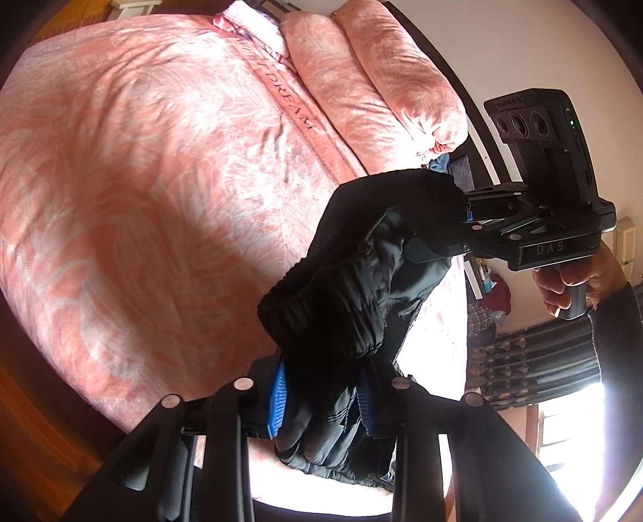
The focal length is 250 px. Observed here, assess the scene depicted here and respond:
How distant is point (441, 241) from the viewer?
0.135 meters

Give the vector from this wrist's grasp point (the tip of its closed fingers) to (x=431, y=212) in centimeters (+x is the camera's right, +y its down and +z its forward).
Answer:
(6.7, -7.2, 0.6)

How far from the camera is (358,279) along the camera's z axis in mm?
101

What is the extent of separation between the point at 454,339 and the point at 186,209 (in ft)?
3.113

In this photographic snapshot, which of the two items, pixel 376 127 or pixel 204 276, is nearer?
pixel 204 276

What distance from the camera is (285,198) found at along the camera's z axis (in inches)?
14.91

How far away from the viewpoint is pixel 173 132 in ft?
0.824

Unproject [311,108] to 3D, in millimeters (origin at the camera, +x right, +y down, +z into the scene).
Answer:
(-27, -434, 543)

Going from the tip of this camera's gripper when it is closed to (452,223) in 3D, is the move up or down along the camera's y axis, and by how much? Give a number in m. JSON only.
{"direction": "up", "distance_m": 0.065}

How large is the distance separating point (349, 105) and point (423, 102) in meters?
0.200

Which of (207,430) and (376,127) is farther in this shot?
(376,127)

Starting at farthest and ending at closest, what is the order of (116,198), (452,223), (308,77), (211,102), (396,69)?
1. (308,77)
2. (396,69)
3. (211,102)
4. (116,198)
5. (452,223)

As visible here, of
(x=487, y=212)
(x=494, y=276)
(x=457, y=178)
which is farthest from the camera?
(x=494, y=276)

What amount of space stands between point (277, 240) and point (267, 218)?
1.39 inches

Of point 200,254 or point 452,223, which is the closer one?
point 452,223

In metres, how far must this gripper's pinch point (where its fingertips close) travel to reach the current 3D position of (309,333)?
0.030

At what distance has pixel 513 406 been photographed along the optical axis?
154.8 centimetres

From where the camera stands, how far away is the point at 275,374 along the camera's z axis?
88 mm

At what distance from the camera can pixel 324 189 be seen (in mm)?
465

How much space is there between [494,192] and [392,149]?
50.2 cm

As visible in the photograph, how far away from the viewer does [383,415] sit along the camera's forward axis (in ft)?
0.230

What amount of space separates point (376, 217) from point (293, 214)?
27.5 cm

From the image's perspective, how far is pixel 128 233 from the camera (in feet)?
0.636

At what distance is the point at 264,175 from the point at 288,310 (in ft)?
1.049

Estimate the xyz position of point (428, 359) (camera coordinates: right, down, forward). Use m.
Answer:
(0.294, 0.237, 0.605)

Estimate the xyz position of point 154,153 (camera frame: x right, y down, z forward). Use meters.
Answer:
(-0.208, -0.149, 0.227)

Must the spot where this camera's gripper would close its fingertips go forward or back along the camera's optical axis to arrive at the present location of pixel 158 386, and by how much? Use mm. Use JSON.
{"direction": "forward", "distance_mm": 42}
